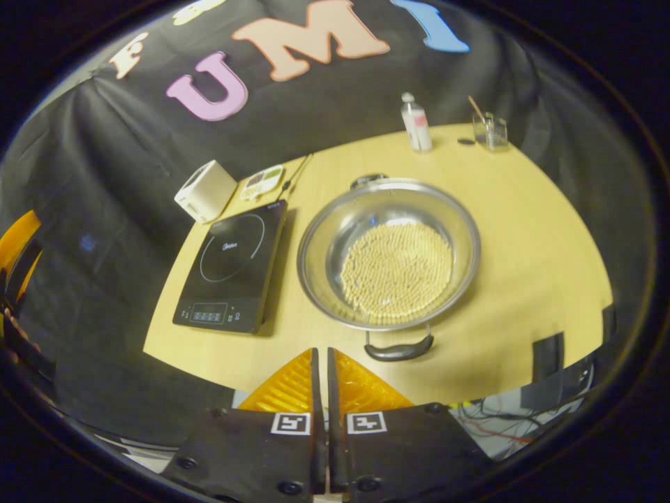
Less than 400 millimeters from the camera: is that where point (x=204, y=396) is? Yes or no?
Answer:
no
When you look at this picture and think about how far things are from the camera, which would you say is nearer, the pot @ (x=388, y=253) or point (x=373, y=422)? Tell me briefly.
Answer:
Of the pot @ (x=388, y=253) and point (x=373, y=422), the shallower in depth is point (x=373, y=422).
Relative to the camera, is point (x=405, y=177) nearer than point (x=386, y=236)? Yes or no?
Answer:
no
